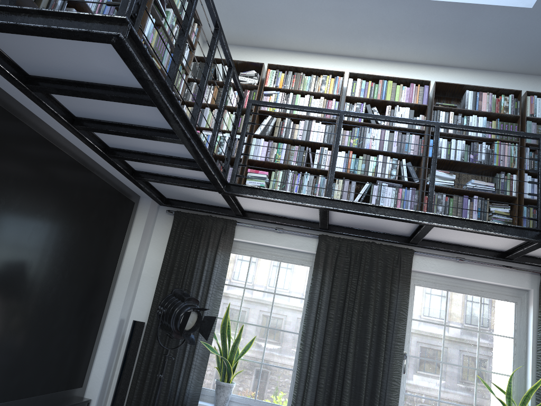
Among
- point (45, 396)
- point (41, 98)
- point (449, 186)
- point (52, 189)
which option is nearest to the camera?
point (41, 98)

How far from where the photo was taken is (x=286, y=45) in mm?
5457

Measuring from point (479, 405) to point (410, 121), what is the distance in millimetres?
2682

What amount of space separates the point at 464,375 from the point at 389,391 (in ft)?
2.61

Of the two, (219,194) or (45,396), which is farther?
(219,194)

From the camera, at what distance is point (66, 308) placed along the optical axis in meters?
3.80

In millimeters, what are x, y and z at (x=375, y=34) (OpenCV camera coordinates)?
(1118, -1586, 4966)

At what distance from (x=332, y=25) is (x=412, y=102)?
1172 millimetres

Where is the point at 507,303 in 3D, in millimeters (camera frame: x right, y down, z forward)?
(2305, 1157, 4554)

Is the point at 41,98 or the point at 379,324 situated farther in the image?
the point at 379,324

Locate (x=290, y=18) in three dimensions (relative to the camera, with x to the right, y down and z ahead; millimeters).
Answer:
(217, -1761, 4987)

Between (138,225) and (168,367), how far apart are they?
4.63 feet

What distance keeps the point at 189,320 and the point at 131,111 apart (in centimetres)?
196

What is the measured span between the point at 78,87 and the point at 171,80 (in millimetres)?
544

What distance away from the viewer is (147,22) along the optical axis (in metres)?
3.62

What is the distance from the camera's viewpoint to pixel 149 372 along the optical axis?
4.46 meters

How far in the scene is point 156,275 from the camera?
4876 millimetres

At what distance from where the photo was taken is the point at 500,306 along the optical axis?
4554 mm

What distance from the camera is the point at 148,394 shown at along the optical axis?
443 centimetres

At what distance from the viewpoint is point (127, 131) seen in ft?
10.4

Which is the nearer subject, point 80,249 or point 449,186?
point 80,249

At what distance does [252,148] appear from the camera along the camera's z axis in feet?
16.2

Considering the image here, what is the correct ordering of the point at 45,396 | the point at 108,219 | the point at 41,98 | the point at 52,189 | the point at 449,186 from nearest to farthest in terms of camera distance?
1. the point at 41,98
2. the point at 52,189
3. the point at 45,396
4. the point at 108,219
5. the point at 449,186
